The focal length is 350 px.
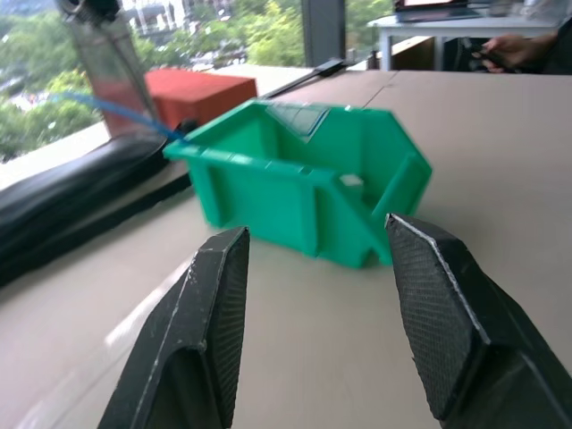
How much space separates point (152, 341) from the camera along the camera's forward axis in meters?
0.061

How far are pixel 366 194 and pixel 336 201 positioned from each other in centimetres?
11.3

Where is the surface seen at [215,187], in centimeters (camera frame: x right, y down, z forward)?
(-5.6, -2.3, 28.3)

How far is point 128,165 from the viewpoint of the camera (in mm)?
381

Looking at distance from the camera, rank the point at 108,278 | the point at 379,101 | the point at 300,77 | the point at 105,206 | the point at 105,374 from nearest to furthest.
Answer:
1. the point at 105,374
2. the point at 108,278
3. the point at 105,206
4. the point at 379,101
5. the point at 300,77

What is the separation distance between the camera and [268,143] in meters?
0.361

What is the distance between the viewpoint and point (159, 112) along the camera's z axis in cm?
51.1

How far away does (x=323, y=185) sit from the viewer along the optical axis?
0.211 m

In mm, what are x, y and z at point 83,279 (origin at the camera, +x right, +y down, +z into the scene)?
(-167, 53, 288)

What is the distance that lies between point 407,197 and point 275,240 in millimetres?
107

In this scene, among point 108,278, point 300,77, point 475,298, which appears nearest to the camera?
point 475,298

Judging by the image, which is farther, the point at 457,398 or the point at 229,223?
the point at 229,223

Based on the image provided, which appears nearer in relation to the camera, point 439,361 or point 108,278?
point 439,361

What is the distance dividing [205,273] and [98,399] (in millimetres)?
179

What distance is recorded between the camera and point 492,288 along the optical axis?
0.064 meters

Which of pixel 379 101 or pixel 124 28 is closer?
pixel 124 28

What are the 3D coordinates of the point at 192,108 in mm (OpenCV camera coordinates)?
(-124, -142, 466)

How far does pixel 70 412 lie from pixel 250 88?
0.453 meters

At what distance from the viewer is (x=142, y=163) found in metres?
0.390

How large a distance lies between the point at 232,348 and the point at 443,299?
0.043 meters

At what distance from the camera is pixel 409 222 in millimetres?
89

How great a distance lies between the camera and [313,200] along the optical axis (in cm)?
22.4

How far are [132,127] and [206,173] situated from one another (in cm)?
25.7
